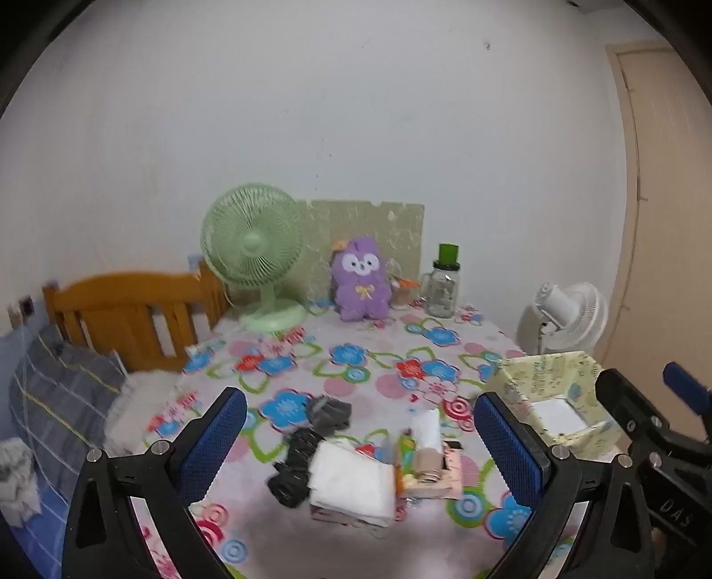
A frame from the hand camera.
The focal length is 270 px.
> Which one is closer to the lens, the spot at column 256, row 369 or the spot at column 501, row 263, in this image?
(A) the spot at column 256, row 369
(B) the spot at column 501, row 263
A
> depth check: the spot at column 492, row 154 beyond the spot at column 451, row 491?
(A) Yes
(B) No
A
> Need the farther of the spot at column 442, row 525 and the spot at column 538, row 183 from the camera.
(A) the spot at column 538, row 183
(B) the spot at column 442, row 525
A
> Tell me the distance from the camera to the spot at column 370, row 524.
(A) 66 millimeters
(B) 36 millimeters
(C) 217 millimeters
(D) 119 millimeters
C
